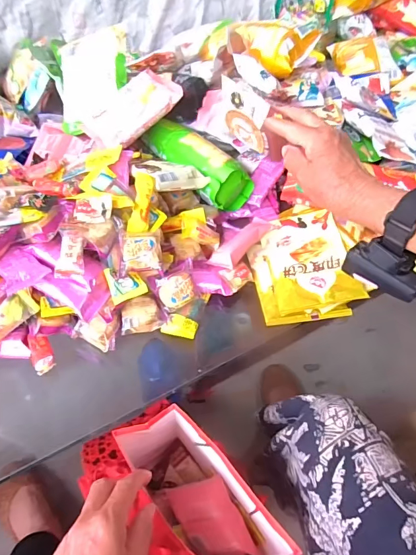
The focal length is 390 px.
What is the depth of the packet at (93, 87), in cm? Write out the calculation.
Endpoints: (77, 39), (81, 134)
Real size ≈ 14.6 cm
Size in the image = √((81 - 77)² + (134 - 39)²) = 95 px
Depth = focal length · real size / size in the image = 390 · 14.6 / 95 = 59.9 cm
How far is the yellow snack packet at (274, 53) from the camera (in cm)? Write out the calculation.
Endpoints: (229, 30), (313, 49)
Real size ≈ 13.4 cm
Size in the image = √((313 - 229)² + (49 - 30)²) = 86 px
Depth = focal length · real size / size in the image = 390 · 13.4 / 86 = 60.8 cm
